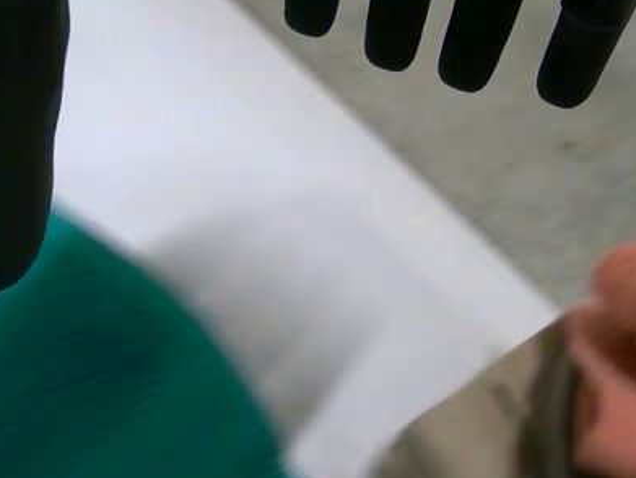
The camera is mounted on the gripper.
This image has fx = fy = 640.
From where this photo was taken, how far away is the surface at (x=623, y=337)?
25.3 centimeters
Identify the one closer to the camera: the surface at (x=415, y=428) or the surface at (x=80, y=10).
The surface at (x=415, y=428)
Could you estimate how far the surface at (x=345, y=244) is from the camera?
37.4 centimeters
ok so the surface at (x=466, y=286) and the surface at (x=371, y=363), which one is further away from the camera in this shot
The surface at (x=466, y=286)
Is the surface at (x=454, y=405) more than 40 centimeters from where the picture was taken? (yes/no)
No
